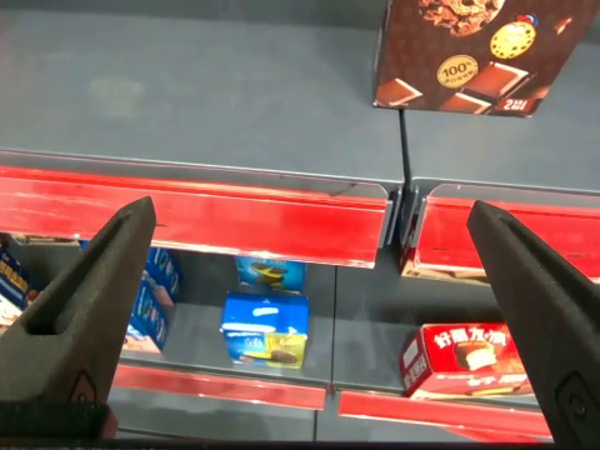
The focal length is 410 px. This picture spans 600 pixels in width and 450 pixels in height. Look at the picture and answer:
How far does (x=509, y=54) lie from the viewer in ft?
0.655

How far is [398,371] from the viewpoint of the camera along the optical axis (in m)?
0.541

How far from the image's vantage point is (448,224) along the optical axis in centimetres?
20.3

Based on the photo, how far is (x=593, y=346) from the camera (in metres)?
0.077

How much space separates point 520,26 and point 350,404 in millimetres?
480

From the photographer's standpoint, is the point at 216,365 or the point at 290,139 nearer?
the point at 290,139

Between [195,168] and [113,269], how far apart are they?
12.2cm

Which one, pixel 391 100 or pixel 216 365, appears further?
pixel 216 365

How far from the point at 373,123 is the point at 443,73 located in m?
0.042

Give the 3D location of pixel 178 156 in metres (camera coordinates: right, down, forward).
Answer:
(-0.063, -0.035, 0.210)

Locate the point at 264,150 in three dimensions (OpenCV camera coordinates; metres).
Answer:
(-0.019, -0.039, 0.214)

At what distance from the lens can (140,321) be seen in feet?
1.524

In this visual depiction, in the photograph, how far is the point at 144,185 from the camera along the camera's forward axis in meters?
0.202

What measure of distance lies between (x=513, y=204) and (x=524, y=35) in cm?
7.8

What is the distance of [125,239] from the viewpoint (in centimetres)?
9.9

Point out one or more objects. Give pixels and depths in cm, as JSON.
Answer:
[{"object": "brown box", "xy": [475, 51], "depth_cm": 20.0}]

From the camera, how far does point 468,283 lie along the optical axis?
2.002 ft

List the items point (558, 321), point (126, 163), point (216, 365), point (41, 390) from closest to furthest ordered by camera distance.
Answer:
point (41, 390) → point (558, 321) → point (126, 163) → point (216, 365)
